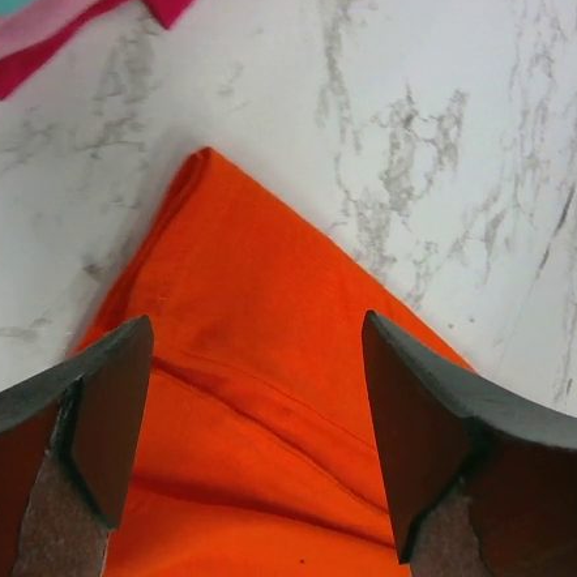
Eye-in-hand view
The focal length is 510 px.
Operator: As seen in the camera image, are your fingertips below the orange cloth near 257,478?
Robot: No.
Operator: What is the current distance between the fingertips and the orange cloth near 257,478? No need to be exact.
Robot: About 14 cm.
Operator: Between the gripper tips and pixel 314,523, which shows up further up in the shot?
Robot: The gripper tips.
